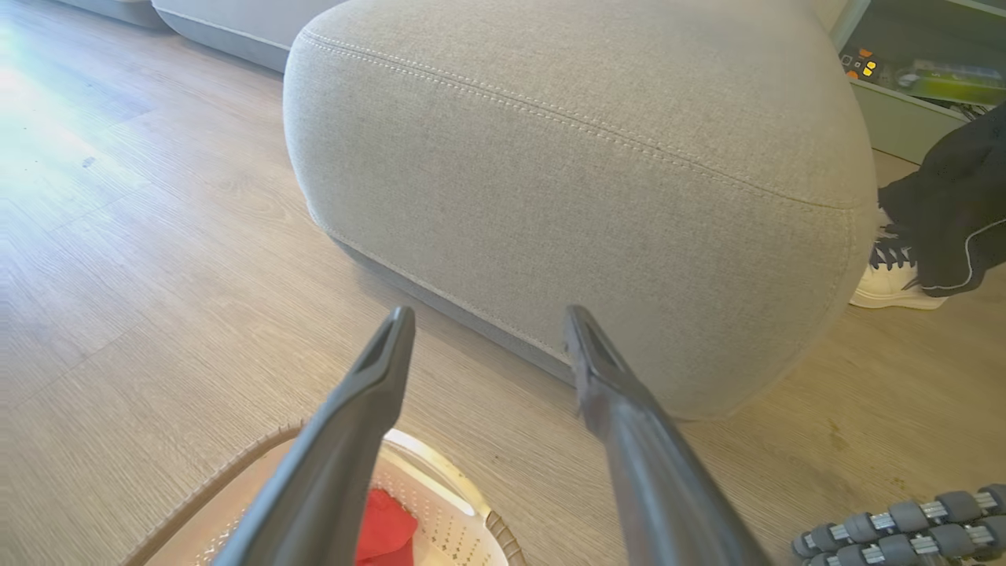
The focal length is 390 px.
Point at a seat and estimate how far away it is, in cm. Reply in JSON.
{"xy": [589, 157], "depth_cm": 26.7}
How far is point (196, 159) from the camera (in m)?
0.739
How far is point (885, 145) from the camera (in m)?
1.145
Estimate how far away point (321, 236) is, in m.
0.635
